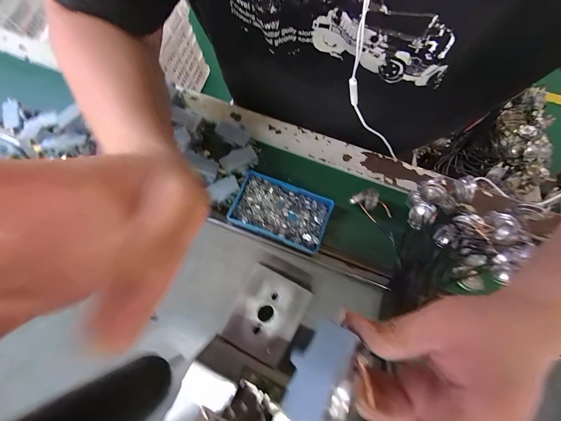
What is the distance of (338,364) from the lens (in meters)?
0.119

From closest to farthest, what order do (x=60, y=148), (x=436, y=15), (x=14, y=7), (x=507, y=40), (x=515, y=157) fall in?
(x=436, y=15), (x=507, y=40), (x=60, y=148), (x=515, y=157), (x=14, y=7)

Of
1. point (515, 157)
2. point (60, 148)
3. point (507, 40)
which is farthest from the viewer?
point (515, 157)

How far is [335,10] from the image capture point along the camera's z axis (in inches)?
8.36

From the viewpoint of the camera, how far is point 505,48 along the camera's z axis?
0.700 ft

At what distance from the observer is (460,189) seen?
0.274 m

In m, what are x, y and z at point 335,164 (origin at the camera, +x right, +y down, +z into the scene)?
(0.074, -0.061, 0.340)

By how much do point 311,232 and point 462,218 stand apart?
16.7 cm

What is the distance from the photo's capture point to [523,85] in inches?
8.46

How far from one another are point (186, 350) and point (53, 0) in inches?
13.28

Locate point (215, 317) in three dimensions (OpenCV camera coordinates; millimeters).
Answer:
(-73, 119, 281)

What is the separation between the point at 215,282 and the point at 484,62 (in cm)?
34.9

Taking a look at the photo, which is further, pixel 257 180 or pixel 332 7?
pixel 257 180

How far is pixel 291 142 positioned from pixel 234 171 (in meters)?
0.090

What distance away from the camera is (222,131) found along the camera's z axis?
33.3 cm

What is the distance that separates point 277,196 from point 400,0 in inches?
8.56

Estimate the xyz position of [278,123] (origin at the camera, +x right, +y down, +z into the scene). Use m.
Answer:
(-0.003, -0.122, 0.354)

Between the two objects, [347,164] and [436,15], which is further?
[347,164]

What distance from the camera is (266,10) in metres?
0.217

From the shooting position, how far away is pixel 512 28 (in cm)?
20.4

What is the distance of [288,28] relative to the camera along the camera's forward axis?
0.775ft

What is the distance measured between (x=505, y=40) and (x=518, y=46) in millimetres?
12
